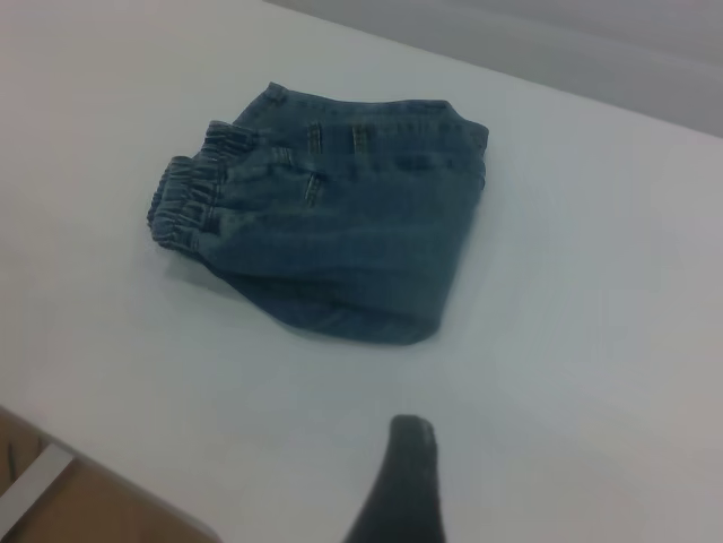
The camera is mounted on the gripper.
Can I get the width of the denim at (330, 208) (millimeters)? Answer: 252mm, roughly.
